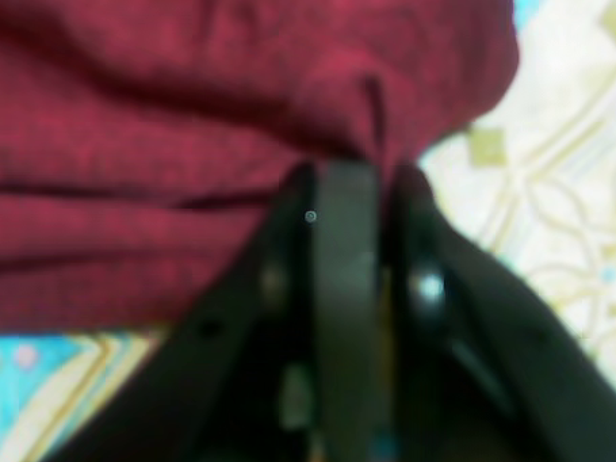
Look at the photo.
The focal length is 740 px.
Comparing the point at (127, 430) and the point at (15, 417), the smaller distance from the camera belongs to the point at (127, 430).
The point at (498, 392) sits seven centimetres from the camera.
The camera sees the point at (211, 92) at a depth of thirteen centimetres.
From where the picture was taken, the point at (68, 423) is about fourteen centimetres away.
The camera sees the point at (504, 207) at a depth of thirteen centimetres.
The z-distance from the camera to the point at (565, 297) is thirteen centimetres.
